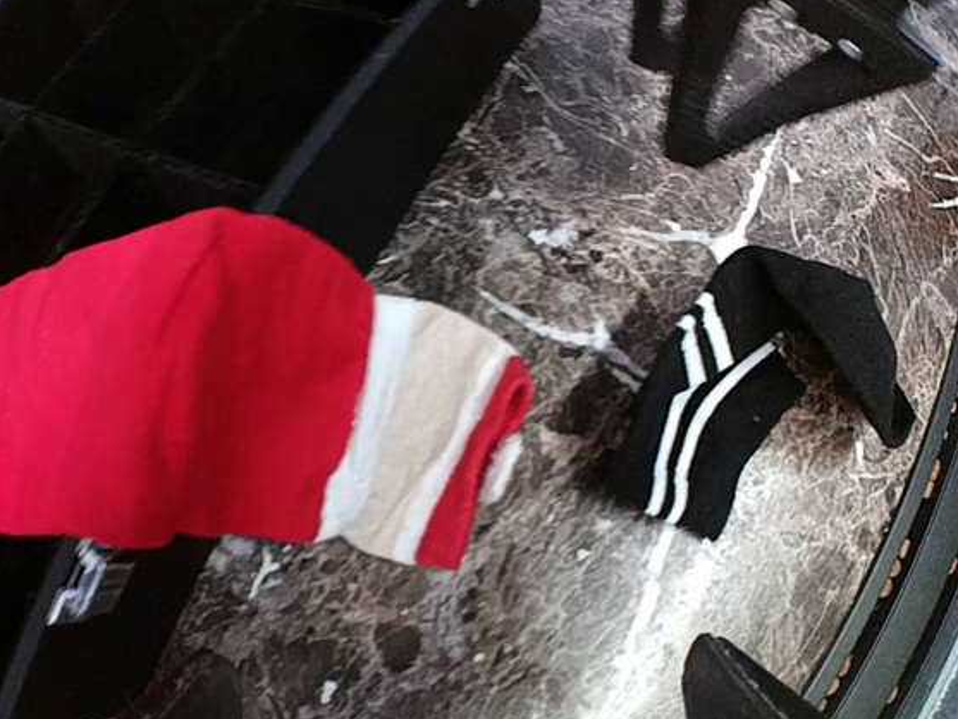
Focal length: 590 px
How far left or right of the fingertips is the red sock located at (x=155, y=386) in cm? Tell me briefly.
Just about 6.3 cm left.

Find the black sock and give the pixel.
(x=740, y=386)

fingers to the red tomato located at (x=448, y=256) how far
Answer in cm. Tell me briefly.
I can't answer that: there isn't a red tomato in the photo.

